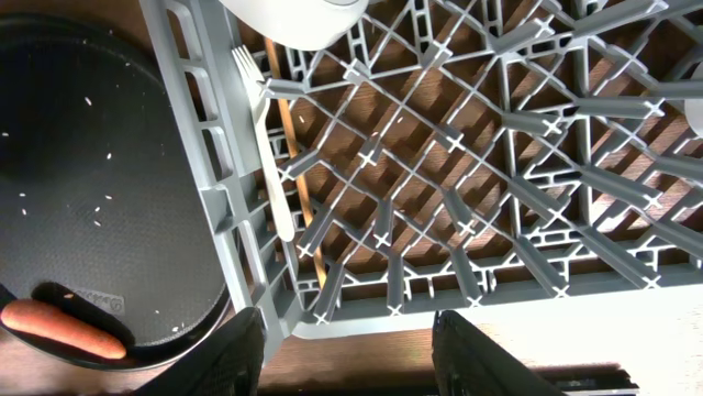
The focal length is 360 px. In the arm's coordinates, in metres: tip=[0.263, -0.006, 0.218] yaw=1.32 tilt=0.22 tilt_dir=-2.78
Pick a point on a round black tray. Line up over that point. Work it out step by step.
Round black tray: pixel (115, 262)
Spot straight below the gripper: (381, 174)
Offset right in the image ≈ -0.276 m
Offset up in the image ≈ -0.102 m
Image right, in the arm's axes = (cos(yaw), sin(yaw)) = (cos(1.32), sin(1.32)) = (0.248, 0.969)
Image up, in the arm's axes = (-sin(yaw), cos(yaw)) = (-0.969, 0.248)
Move = offset right × image right + offset up × image up = -0.276 × (0.248, 0.969) + (-0.102) × (-0.969, 0.248) = (0.030, -0.293) m
Target = tip + move = (0.263, -0.006) + (0.030, -0.293) = (0.293, -0.299) m
Distance to move = √(0.030² + (-0.293)²) = 0.295 m
Lined up before the move (within 0.02 m)? 0.295 ≥ 0.02, so no
